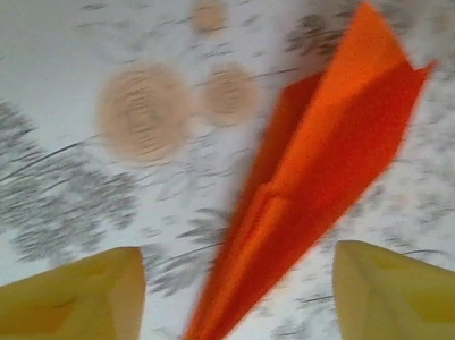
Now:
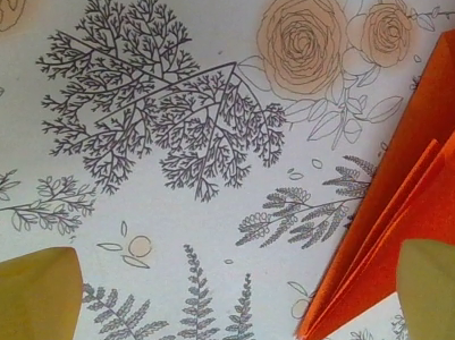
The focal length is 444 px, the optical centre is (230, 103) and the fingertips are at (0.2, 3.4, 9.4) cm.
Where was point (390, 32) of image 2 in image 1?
[231, 95]
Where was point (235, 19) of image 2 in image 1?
[76, 106]
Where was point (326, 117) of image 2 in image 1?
[175, 177]
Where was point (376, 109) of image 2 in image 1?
[224, 163]
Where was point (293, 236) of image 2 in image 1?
[155, 287]
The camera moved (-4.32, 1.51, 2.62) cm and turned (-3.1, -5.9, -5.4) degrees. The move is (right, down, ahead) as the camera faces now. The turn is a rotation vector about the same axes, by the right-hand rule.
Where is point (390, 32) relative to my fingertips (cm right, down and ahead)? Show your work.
Same point in image 1: (231, 95)
Lens distortion: small
Without the rotation = (231, 95) rotated by (3.1, 5.9, 5.4) degrees = (279, 73)
Parallax in x = 279 - 390 = -111 px
Pixels from centre = 279 - 230 = 49 px
Depth = (focal length · move right - pixels from centre · move ahead) / parallax = (444 · (-4.32) - 49 · 2.62) / (-111) = (-1918.08 - 128.38) / (-111) = -2046.46 / (-111) = 18.4 cm
Right of the camera = (x - centre x) · depth / focal length = (390 - 230) · 18.4 / 444 = 6.6 cm
Down from the camera = (y - centre y) · depth / focal length = (32 - 103) · 18.4 / 444 = -2.9 cm
From the fingertips = (right, down, depth) - fingertips = (6.6, -2.9, 18.4) - (0.2, 3.4, 9.4) = (6.4, -6.3, 9.0) cm
Between the fingers? no
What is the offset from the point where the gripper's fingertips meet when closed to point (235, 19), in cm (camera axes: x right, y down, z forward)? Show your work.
Same point in image 1: (76, 106)
Lens distortion: small
Without the rotation = (76, 106) rotated by (3.1, 5.9, 5.4) degrees = (127, 70)
Parallax in x = 127 - 235 = -108 px
Pixels from centre = 127 - 230 = -103 px
Depth = (focal length · move right - pixels from centre · move ahead) / parallax = (444 · (-4.32) - (-103) · 2.62) / (-108) = (-1918.08 - (-269.86)) / (-108) = -1648.22 / (-108) = 15.3 cm
Right of the camera = (x - centre x) · depth / focal length = (235 - 230) · 15.3 / 444 = 0.2 cm
Down from the camera = (y - centre y) · depth / focal length = (19 - 103) · 15.3 / 444 = -2.9 cm
From the fingertips = (right, down, depth) - fingertips = (0.2, -2.9, 15.3) - (0.2, 3.4, 9.4) = (0.0, -6.3, 5.9) cm
Between the fingers? no
